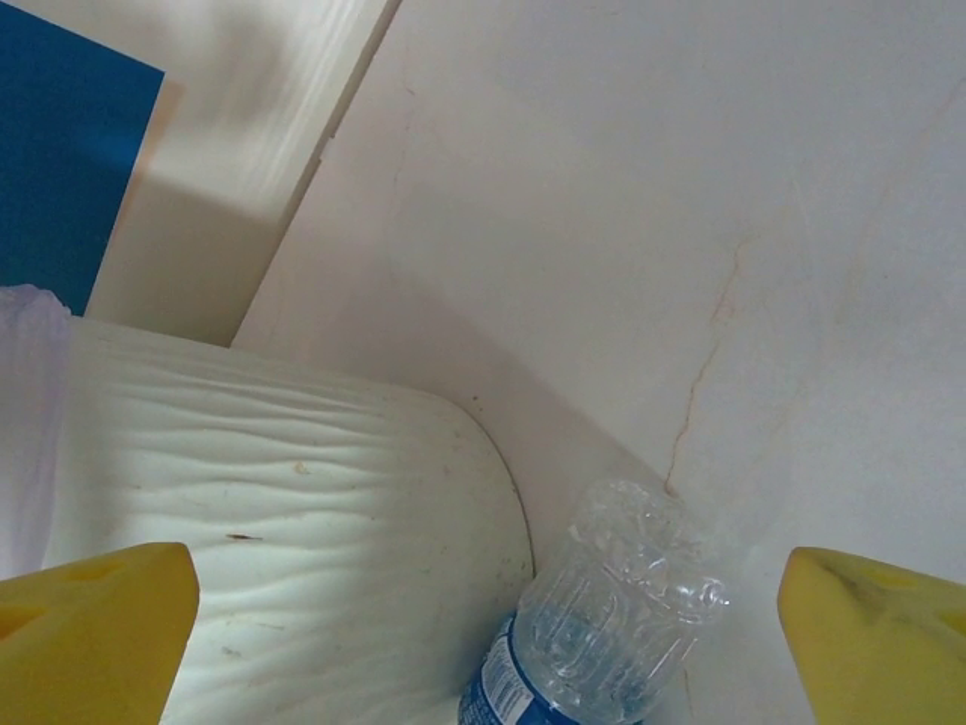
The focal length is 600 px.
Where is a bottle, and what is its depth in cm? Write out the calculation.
Position in the image: (606, 626)
Edge pixels: (528, 587), (672, 676)
Size in pixels = sqrt((672 - 528)^2 + (676 - 587)^2) = 169 px
Actual size: about 5.9 cm
Depth = focal length * actual size / size in pixels = 600 * 5.9 / 169 = 20.9 cm
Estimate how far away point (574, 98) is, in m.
0.32
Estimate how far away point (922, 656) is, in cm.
6.5
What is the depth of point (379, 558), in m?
0.23
